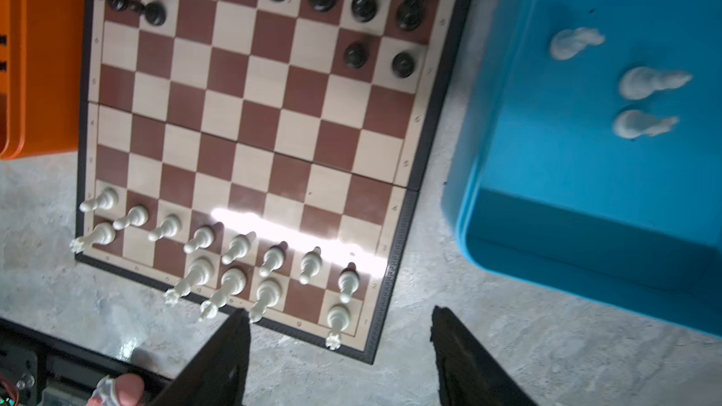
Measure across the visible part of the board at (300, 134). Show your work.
Physical size ≈ 28.2 cm
Edges: (83, 78), (425, 166)
Apparent size = √((425 - 83)² + (166 - 78)²) = 353 px
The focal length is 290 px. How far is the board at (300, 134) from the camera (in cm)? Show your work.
Depth = focal length · physical size / apparent size = 290 · 28.2 / 353 = 23.2 cm
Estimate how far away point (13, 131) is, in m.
0.20
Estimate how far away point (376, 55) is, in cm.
19.9
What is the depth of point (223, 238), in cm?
23.8
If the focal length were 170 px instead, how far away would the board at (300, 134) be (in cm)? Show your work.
Depth = focal length · physical size / apparent size = 170 · 28.2 / 353 = 13.6 cm
